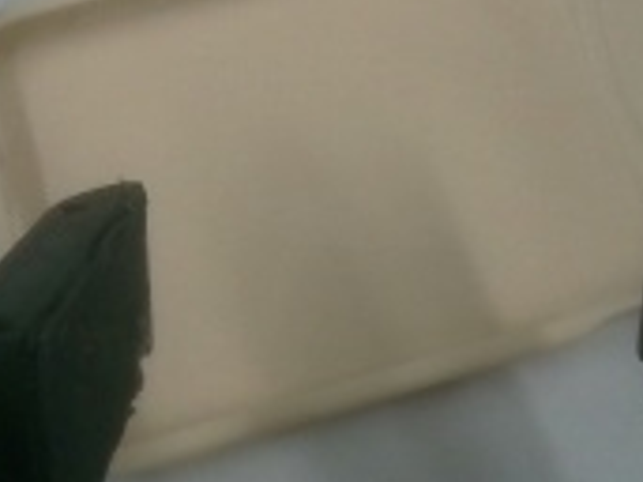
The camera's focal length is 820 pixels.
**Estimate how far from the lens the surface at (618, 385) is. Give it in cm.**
13.9cm.

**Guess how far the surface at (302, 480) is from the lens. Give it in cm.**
13.6cm.

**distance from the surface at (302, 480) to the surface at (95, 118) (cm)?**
7.1cm.

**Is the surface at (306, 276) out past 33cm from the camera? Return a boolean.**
False

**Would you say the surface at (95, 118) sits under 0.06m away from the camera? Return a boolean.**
False

